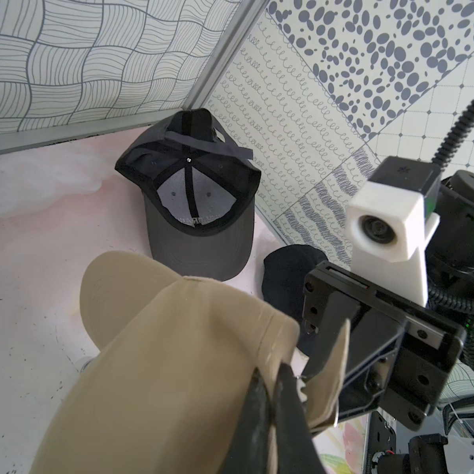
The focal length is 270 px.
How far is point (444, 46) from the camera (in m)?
0.440
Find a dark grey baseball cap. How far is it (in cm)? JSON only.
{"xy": [196, 176], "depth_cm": 51.1}
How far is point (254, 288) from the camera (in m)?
0.510
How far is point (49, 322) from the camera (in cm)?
28.5
